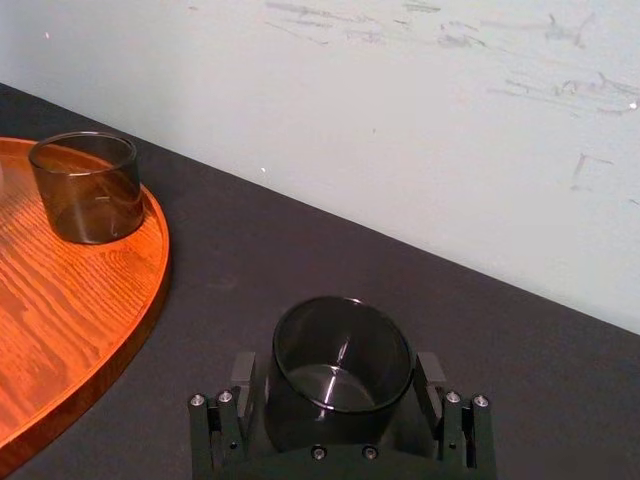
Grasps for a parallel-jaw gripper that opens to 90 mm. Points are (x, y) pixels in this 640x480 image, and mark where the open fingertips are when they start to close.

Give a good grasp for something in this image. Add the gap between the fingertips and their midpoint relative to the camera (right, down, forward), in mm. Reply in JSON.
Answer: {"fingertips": [[19, 194], [154, 181]], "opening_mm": 89, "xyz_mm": [-172, -44, 291]}

